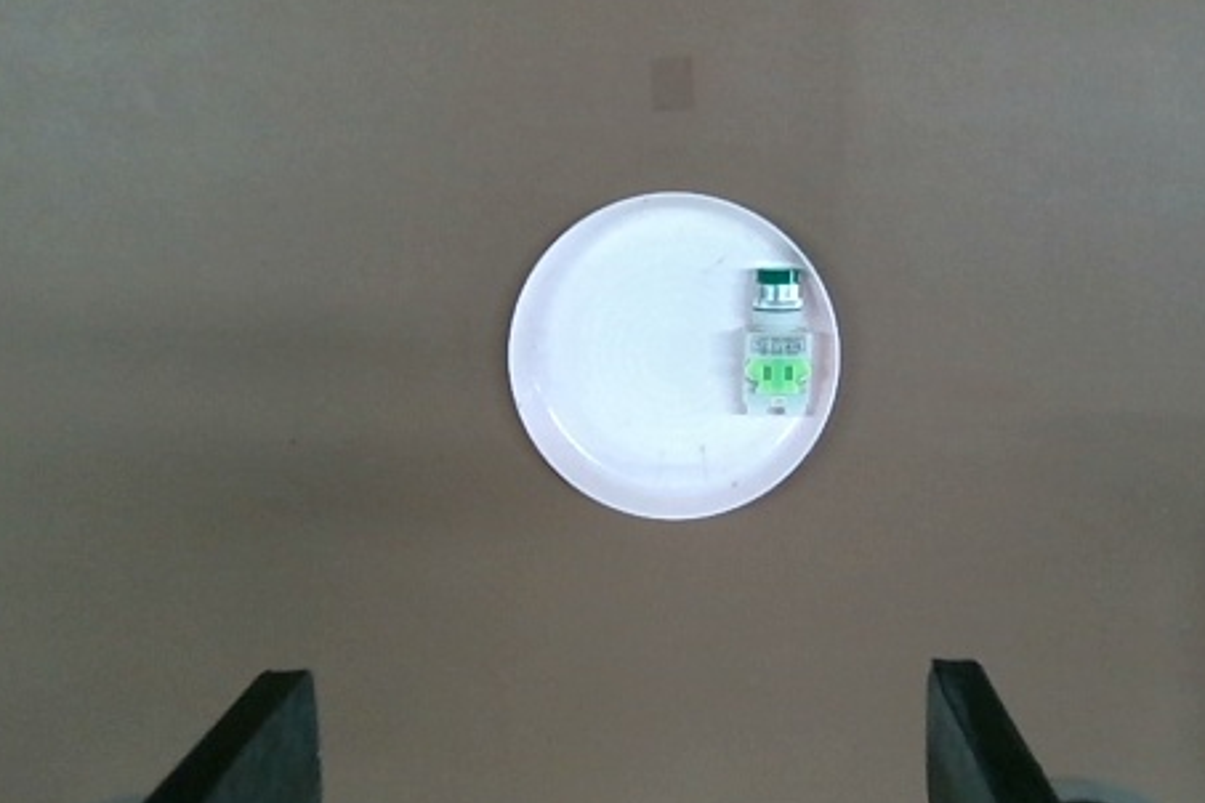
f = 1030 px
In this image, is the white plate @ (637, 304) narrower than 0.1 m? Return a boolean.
false
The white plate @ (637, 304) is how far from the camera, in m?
0.587 m
